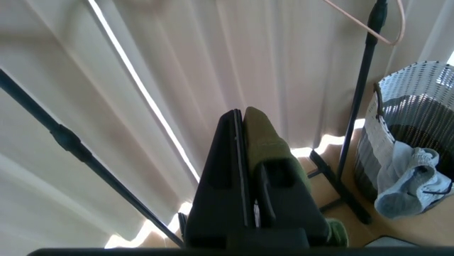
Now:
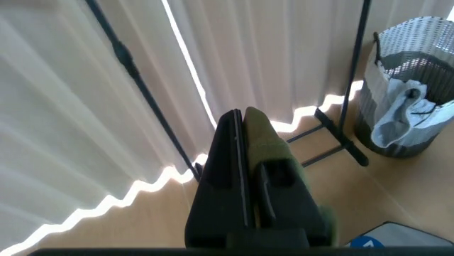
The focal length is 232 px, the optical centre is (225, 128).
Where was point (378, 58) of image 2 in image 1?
[380, 113]
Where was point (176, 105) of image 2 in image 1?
[151, 162]
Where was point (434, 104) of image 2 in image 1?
[450, 182]
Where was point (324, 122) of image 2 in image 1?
[321, 167]
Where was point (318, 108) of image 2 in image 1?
[313, 150]
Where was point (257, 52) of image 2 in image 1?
[242, 104]
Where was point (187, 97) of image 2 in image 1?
[164, 153]
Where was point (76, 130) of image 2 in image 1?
[33, 197]
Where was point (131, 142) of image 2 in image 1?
[102, 202]
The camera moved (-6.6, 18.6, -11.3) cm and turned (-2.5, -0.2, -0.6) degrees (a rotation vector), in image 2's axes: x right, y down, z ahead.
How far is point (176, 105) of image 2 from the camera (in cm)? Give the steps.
Match in image 1: (151, 162)
Lens distortion: small
With the camera's turn undone = (151, 162) rotated by (2.5, 0.2, 0.6) degrees = (152, 151)
Shift in y = 151 - 105 = 46 px
Pixels from centre = 151 - 128 = 23 px
Depth = (focal length · move down - pixels from centre · move ahead) / shift = (232 · 18.6 - 23 · (-11.3)) / 46 = (4315.2 - (-259.9)) / 46 = 4575.1 / 46 = 99.5 cm
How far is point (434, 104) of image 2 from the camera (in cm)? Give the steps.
Match in image 1: (450, 182)
Lens distortion: small
With the camera's turn undone = (450, 182) rotated by (2.5, 0.2, 0.6) degrees = (449, 174)
Shift in y = 174 - 104 = 70 px
Pixels from centre = 174 - 128 = 46 px
Depth = (focal length · move down - pixels from centre · move ahead) / shift = (232 · 18.6 - 46 · (-11.3)) / 70 = (4315.2 - (-519.8)) / 70 = 4835 / 70 = 69.1 cm
